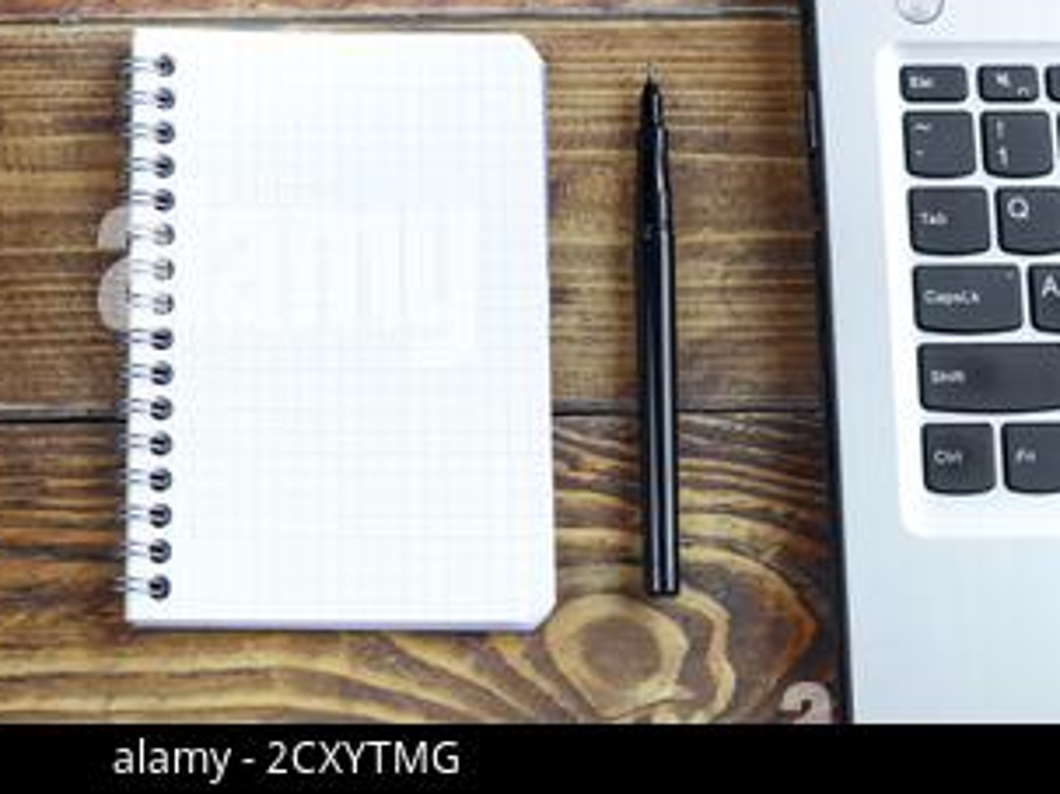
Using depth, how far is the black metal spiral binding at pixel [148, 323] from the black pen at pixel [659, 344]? 12.6 cm
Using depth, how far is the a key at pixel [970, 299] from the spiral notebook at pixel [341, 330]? 15.3 cm
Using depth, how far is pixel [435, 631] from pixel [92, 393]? 10.4 cm
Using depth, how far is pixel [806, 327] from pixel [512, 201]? 8.0 cm
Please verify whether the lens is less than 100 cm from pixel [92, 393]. yes
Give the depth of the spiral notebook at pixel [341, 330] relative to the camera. 81.4 cm
